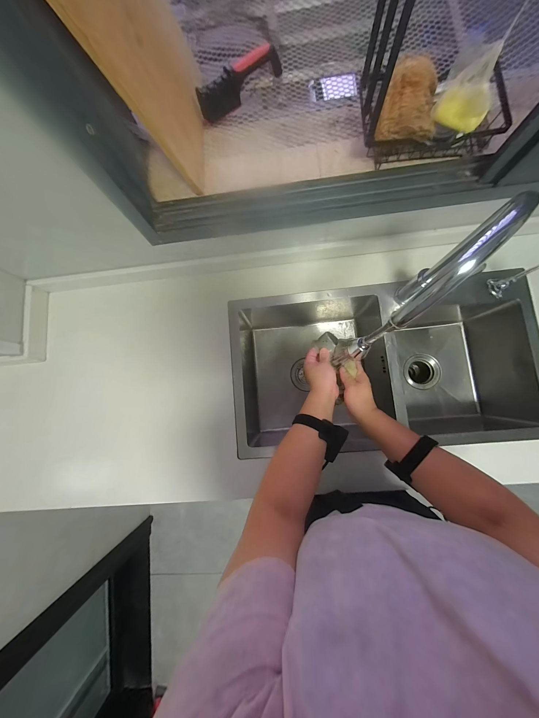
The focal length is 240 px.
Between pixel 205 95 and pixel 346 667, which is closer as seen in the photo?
pixel 346 667

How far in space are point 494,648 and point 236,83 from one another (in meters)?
0.917

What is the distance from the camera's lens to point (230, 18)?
1.980 ft

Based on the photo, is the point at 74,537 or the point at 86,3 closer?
the point at 86,3

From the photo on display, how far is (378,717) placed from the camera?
0.495 ft

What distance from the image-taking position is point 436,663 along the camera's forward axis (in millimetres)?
182

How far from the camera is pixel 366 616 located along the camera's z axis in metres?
0.200

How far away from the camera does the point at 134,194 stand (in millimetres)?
474

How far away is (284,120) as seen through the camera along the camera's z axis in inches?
22.10

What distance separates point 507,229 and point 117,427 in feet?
3.441

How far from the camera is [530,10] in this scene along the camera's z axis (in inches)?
21.71

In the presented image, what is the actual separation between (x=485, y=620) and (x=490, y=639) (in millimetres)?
11

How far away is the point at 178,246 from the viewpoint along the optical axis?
0.599 metres

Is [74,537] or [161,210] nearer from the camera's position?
[161,210]

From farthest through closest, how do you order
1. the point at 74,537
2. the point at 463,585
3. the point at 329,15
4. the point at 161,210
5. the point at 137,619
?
the point at 137,619 → the point at 74,537 → the point at 329,15 → the point at 161,210 → the point at 463,585

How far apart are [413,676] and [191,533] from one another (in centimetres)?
137.8

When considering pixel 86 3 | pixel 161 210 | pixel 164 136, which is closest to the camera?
pixel 86 3

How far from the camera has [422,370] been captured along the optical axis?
0.827 metres

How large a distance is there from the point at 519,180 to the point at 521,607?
0.639m

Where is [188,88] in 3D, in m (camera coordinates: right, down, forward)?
(-0.178, -0.594, 0.533)

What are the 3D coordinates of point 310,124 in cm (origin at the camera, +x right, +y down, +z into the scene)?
(9.5, -53.7, 55.5)

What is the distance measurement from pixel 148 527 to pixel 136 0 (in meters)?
1.767

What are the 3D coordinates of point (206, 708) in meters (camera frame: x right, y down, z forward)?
(-0.041, 0.225, 0.156)
